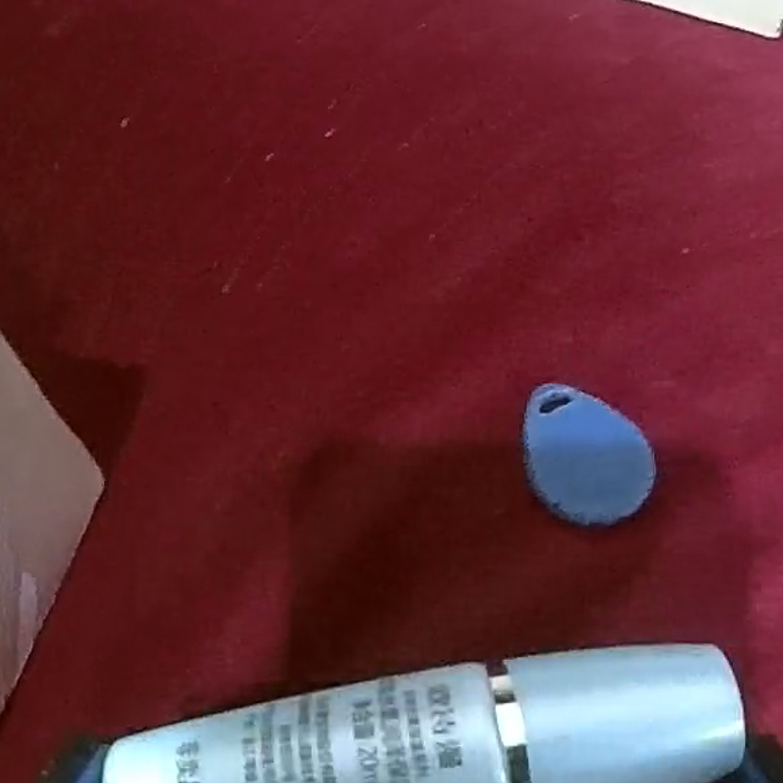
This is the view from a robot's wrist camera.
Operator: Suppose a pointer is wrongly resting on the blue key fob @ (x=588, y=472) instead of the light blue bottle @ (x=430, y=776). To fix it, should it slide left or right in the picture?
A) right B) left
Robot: B
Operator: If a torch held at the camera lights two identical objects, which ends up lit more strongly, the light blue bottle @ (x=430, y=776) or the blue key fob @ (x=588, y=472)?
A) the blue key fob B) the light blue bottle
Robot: B
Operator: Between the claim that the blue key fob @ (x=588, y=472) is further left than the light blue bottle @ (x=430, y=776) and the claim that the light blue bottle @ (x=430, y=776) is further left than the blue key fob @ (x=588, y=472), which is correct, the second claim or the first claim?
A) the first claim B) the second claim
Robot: B
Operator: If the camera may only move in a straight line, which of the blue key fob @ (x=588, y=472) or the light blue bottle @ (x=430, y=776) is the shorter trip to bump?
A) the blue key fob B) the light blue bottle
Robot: B
